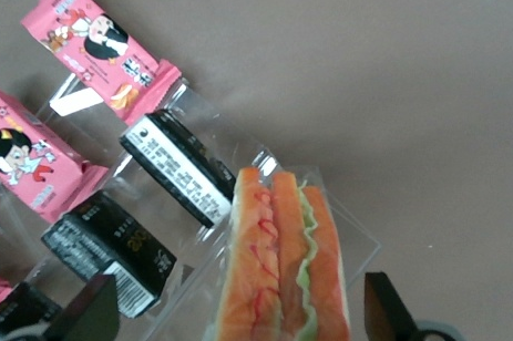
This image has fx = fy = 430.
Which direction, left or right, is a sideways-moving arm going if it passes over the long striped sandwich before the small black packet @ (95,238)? left
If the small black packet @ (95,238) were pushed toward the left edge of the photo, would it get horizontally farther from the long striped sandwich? yes
